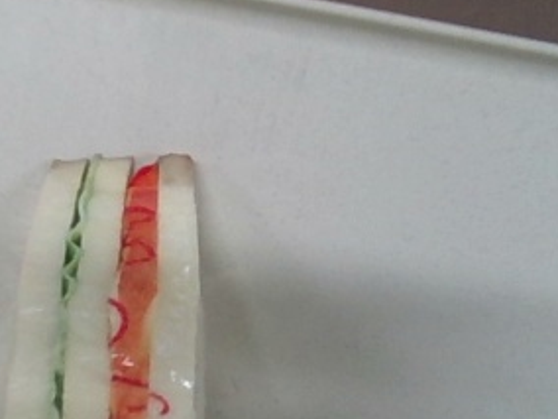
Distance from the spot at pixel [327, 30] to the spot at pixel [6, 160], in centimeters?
10.9
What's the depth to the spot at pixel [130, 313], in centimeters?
19.4
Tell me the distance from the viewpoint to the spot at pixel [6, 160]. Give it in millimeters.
238
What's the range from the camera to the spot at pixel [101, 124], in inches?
9.5
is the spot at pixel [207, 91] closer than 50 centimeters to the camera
Yes
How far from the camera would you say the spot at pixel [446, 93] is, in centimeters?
25.8
